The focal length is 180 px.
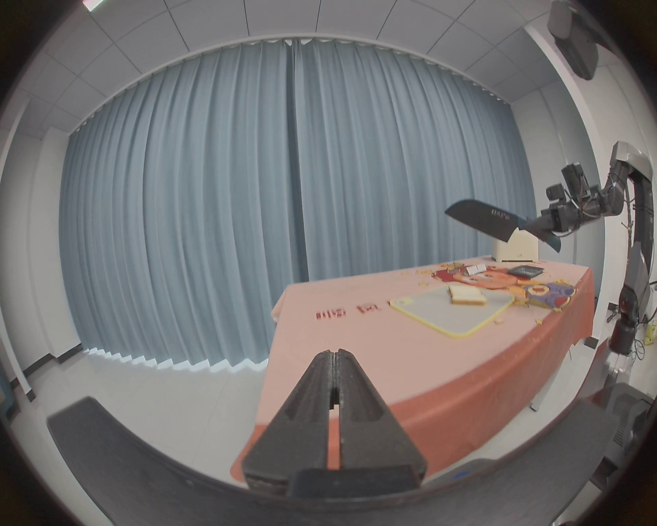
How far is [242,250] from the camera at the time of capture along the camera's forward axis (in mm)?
1106

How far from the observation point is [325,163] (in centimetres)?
111.1

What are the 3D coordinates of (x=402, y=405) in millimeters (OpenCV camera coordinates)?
(72, 139, 135)

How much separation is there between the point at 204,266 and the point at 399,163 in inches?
61.87

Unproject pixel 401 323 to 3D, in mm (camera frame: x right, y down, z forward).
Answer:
(133, 112, 298)

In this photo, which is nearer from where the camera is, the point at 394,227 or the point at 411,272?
the point at 411,272

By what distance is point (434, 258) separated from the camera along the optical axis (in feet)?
4.28

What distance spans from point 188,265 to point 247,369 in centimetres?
86.3

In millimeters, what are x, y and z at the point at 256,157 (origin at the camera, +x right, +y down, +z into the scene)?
(-458, -672, 1007)

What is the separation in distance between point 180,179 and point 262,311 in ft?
3.60

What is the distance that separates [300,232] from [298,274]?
271mm

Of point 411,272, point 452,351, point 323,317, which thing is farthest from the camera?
point 411,272

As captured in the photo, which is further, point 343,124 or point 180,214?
point 343,124

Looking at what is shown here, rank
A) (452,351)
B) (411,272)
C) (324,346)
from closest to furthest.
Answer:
(452,351), (324,346), (411,272)

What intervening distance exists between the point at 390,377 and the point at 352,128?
4.699 ft

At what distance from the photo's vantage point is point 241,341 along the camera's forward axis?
119.1 centimetres

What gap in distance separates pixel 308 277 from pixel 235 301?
1.730ft

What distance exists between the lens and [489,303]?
0.29 metres

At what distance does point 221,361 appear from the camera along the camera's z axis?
3.874ft

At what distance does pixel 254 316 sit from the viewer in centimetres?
115.8

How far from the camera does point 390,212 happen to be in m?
1.21

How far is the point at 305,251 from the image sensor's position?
1.12 metres

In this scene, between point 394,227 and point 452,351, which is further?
point 394,227
